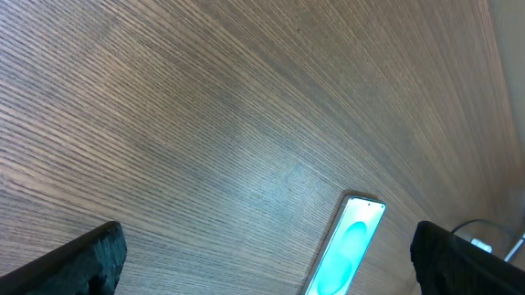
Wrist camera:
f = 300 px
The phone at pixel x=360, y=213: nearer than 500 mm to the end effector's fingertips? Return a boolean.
true
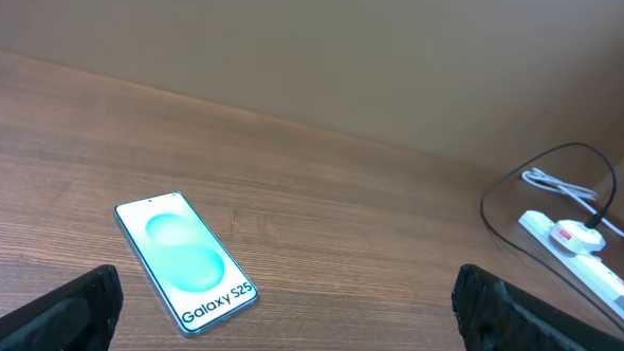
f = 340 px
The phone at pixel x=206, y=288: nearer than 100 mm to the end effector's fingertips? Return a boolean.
false
